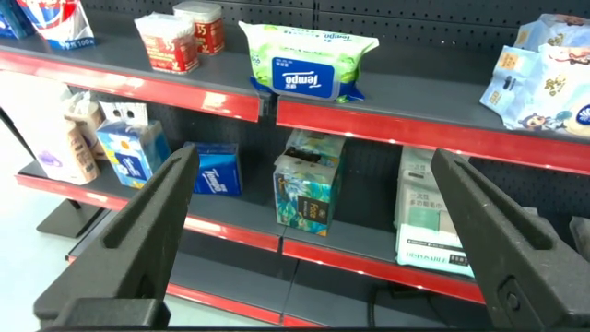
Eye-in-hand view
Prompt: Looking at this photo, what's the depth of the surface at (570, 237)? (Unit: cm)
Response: Roughly 77.8 cm.

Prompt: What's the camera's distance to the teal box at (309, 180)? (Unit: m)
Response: 0.648 m, roughly.

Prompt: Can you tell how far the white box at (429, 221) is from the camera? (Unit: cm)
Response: 71.0 cm from the camera.

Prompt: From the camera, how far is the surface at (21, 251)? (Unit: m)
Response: Estimated at 1.338 m.

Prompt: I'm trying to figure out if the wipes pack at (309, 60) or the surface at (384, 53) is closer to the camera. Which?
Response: The nearer one is the wipes pack at (309, 60).

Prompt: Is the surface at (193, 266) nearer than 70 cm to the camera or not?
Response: No

